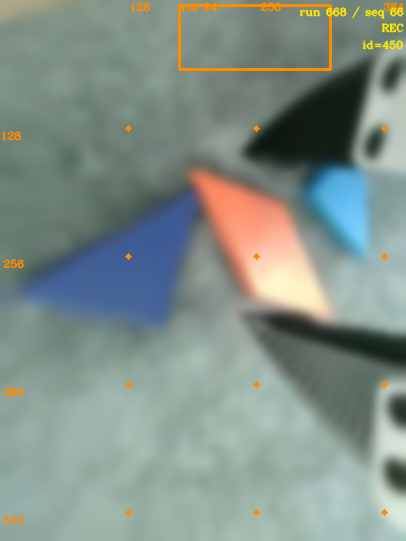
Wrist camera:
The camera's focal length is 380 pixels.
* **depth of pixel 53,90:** 12 centimeters
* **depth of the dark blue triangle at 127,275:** 12 centimeters
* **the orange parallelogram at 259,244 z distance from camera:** 13 centimeters
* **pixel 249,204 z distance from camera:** 13 centimeters
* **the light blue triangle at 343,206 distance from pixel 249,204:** 4 centimeters
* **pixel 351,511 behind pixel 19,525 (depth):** 4 centimeters
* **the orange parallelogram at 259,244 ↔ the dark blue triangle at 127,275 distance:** 5 centimeters
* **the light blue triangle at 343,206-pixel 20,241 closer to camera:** pixel 20,241
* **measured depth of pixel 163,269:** 13 centimeters
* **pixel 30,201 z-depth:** 12 centimeters
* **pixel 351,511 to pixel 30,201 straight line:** 17 centimeters
